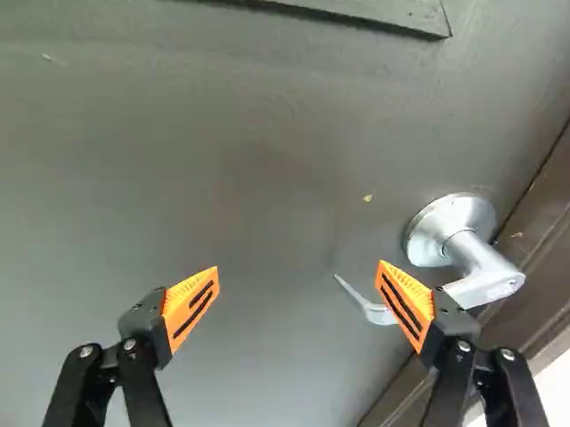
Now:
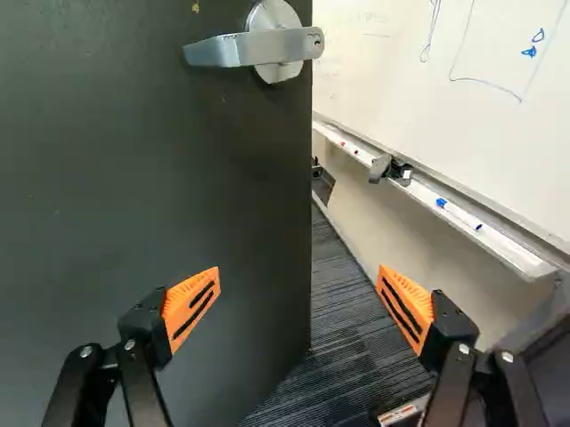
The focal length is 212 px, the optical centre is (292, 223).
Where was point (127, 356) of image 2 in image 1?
on the gripper
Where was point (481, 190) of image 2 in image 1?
hidden
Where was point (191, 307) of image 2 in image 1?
on the gripper
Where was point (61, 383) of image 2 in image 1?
on the gripper
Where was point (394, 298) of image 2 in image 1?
on the gripper
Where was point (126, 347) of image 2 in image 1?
on the gripper
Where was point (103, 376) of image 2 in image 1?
on the gripper
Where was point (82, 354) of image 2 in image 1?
on the gripper
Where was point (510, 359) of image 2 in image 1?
on the gripper
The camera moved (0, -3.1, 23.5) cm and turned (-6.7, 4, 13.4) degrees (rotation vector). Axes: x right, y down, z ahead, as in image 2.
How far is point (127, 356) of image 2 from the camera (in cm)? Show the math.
Match in image 1: it moves with the camera, so can't triangulate
Depth by eye ≈ 9.7 cm
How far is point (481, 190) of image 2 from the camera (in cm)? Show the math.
Match in image 1: hidden, so can't triangulate
Depth by eye ≈ 48.9 cm
